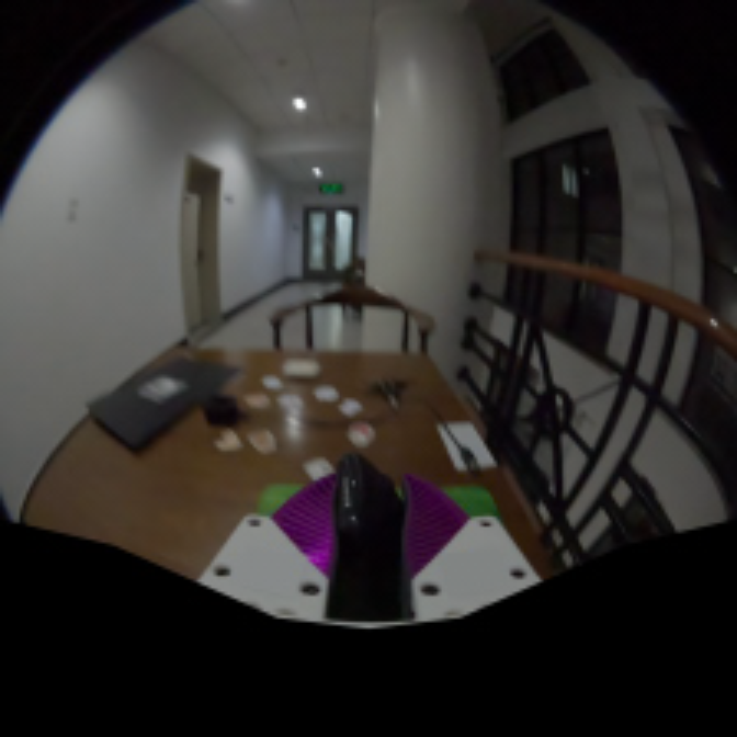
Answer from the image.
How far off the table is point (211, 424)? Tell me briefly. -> Its height is 0 millimeters.
